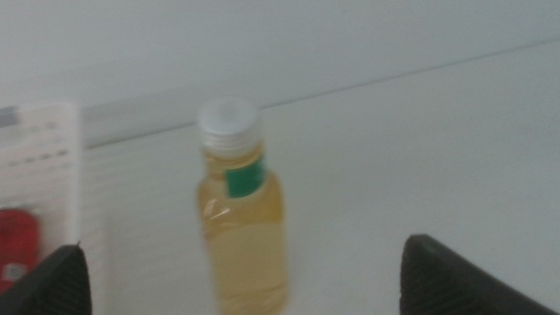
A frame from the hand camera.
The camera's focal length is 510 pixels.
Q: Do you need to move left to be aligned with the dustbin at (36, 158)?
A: yes
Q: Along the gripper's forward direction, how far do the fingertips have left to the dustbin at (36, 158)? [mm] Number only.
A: 345
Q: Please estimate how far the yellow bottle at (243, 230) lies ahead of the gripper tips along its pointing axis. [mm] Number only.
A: 199
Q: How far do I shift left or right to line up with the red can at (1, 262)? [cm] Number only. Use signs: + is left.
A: +20.1
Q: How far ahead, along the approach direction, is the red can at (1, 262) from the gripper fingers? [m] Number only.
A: 0.283
